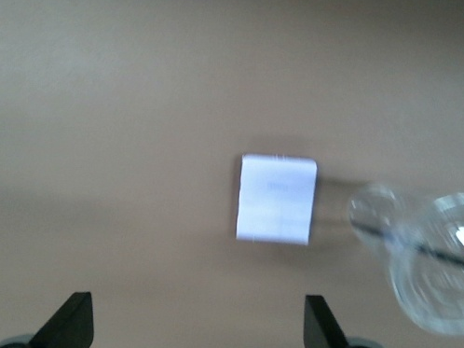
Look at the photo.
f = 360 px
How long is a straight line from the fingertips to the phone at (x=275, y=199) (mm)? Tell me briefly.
Something like 214 millimeters.
